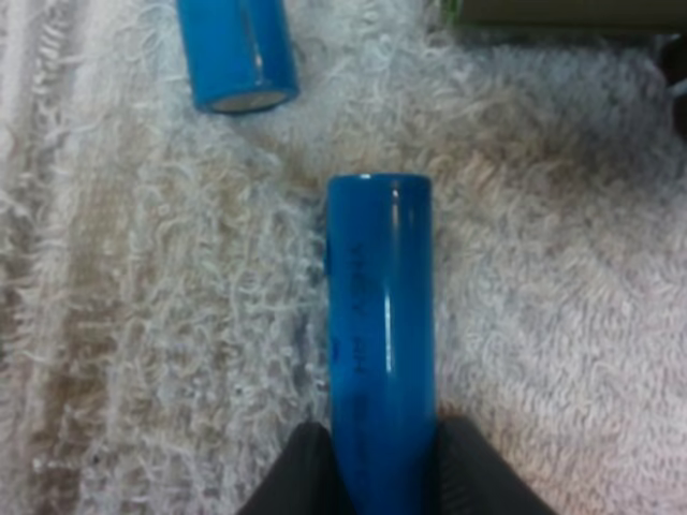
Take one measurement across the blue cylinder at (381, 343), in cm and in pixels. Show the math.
True size ~ 1.5 cm
Edges: (329, 345), (433, 343)
Apparent size = sqrt((433 - 329)**2 + (345 - 343)**2) = 104 px
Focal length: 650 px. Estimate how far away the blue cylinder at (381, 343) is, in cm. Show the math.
Depth = focal length * true size / apparent size = 650 * 1.5 / 104 = 9.4 cm
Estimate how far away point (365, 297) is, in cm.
9.1
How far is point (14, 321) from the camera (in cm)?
11.9
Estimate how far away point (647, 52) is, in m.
0.12
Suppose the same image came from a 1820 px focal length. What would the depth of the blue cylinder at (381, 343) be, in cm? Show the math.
Depth = focal length * true size / apparent size = 1820 * 1.5 / 104 = 26.2 cm
